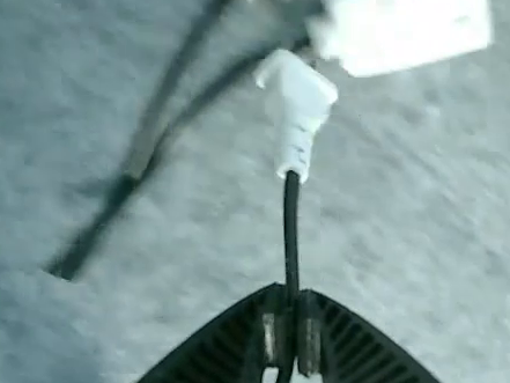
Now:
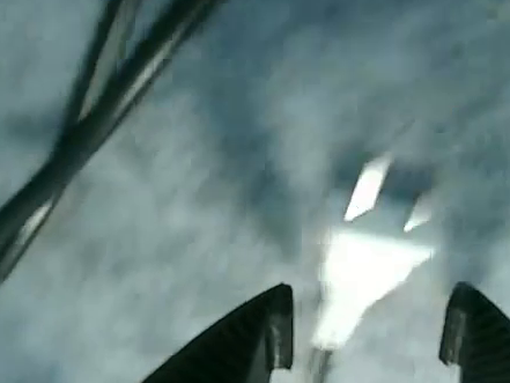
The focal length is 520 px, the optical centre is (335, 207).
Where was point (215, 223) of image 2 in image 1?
[208, 237]
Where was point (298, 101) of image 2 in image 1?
[251, 161]
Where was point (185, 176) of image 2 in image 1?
[190, 210]
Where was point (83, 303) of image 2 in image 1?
[124, 304]
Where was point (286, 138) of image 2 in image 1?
[246, 182]
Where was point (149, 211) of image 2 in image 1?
[169, 234]
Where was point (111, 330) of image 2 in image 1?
[142, 321]
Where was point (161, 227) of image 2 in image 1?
[176, 244]
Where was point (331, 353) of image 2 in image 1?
hidden
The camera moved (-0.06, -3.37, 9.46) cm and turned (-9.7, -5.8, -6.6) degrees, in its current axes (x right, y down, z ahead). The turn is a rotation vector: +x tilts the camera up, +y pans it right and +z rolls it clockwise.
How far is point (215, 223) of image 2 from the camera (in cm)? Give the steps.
Match in image 1: (208, 237)
Lens distortion: small
Corrected for the turn = (208, 237) rotated by (9.7, 5.8, 6.6) degrees = (264, 137)
Parallax in y = 137 - 223 = -86 px
Pixels from centre = 137 - 207 = -70 px
Depth = (focal length × move down - pixels from centre × move ahead) / parallax = (520 × (-3.37) - (-70) × 9.46) / (-86) = (-1752.4 - (-662.2)) / (-86) = -1090.2 / (-86) = 12.7 cm
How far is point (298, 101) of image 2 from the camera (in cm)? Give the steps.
Match in image 1: (251, 161)
Lens distortion: small
Corrected for the turn = (251, 161) rotated by (9.7, 5.8, 6.6) degrees = (314, 65)
Parallax in y = 65 - 101 = -36 px
Pixels from centre = 65 - 207 = -142 px
Depth = (focal length × move down - pixels from centre × move ahead) / parallax = (520 × (-3.37) - (-142) × 9.46) / (-36) = (-1752.4 - (-1343.32)) / (-36) = -409.08 / (-36) = 11.4 cm
